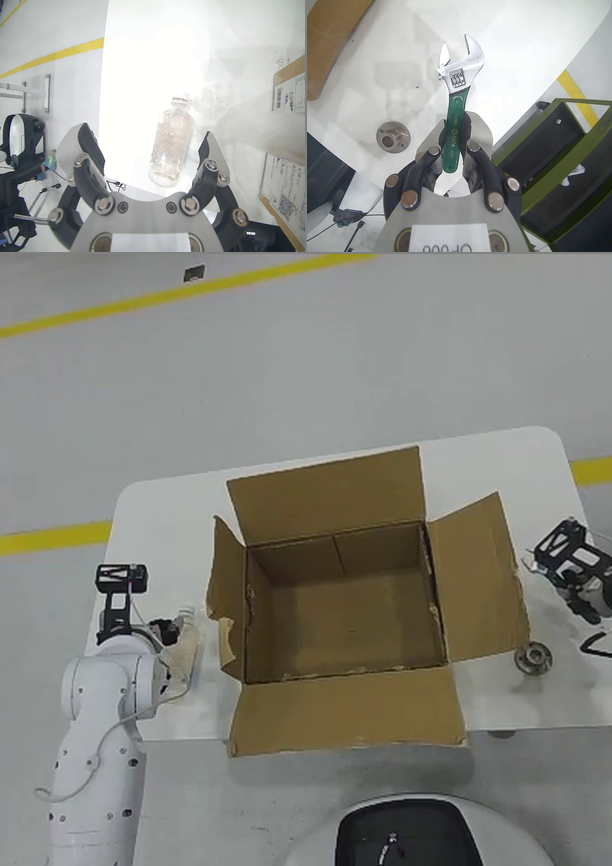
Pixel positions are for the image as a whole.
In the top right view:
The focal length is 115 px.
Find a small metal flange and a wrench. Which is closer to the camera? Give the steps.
Small metal flange: at (393, 140), depth ≈ 18.1 cm
Wrench: at (456, 95), depth ≈ 10.8 cm
Comparison: 10.8 < 18.1
Answer: wrench
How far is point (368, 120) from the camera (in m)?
0.20
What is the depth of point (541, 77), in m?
0.18
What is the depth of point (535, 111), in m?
0.82
